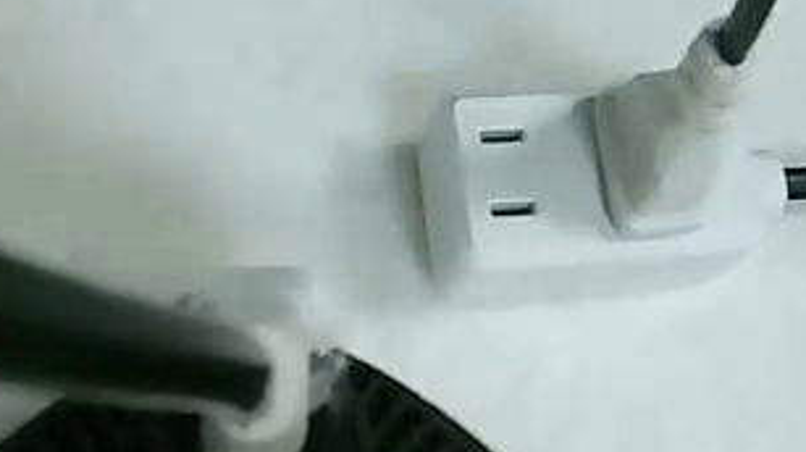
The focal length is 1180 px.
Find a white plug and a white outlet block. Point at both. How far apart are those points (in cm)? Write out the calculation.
White plug: pixel (623, 190), depth ~ 17.5 cm
White outlet block: pixel (518, 219), depth ~ 17.7 cm
Difference across the image ~ 1.6 cm
Depth difference = 17.7 - 17.5 = 0.2 cm
Straight-line distance = sqrt(difference across the image**2 + depth difference**2) = sqrt(1.6**2 + 0.2**2) = 1.6 cm
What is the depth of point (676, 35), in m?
0.215
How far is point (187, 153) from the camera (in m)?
0.204
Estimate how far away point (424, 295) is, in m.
0.196
